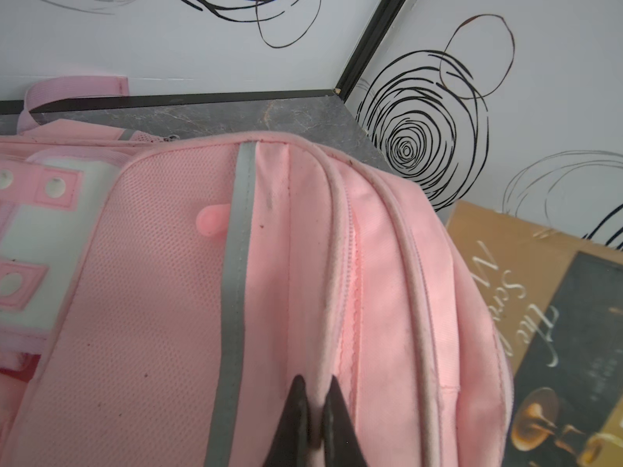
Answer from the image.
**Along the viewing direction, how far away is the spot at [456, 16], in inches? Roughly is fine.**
Maybe 18 in.

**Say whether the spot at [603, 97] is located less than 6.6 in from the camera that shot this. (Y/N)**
N.

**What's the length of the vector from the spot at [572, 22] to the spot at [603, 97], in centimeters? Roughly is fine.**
They're about 11 cm apart.

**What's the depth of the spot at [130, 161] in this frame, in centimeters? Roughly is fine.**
About 17 cm.

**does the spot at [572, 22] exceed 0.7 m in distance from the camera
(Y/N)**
N.

